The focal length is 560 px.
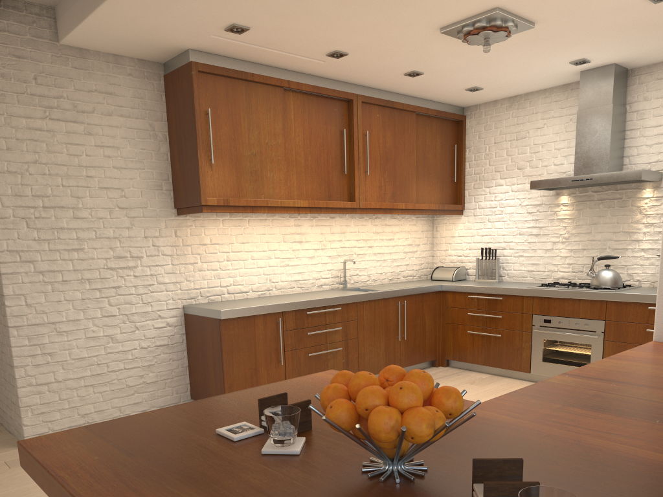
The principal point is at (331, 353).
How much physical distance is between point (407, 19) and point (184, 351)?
119 inches

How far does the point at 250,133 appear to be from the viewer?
4523mm

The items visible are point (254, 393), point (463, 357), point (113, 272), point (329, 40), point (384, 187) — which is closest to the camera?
point (254, 393)

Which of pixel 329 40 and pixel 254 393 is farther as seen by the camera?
pixel 329 40

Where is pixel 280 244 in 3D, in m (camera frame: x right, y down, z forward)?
(-0.49, -1.04, 5.37)

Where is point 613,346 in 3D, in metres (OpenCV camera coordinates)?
(2.42, -0.06, 4.84)

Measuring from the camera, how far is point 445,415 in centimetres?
119

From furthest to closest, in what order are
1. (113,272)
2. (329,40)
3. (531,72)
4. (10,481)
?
(531,72) > (113,272) > (329,40) > (10,481)

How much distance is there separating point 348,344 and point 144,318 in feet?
6.00

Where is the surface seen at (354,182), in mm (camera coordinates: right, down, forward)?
(215, -1602, 5290)

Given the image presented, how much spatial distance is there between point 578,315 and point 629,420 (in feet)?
12.5

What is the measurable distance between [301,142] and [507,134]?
237 cm

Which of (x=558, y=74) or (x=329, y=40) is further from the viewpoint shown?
(x=558, y=74)

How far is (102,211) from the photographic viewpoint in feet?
14.0

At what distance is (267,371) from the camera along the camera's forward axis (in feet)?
15.5

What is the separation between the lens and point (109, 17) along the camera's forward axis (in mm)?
3502

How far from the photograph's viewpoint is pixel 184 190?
175 inches

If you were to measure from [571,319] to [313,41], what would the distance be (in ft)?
10.4

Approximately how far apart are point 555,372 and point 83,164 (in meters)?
4.36

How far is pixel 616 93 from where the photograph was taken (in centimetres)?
484

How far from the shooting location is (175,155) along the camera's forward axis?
14.7 ft

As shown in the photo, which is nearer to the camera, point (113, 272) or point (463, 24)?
point (463, 24)

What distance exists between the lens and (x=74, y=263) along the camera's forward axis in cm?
417
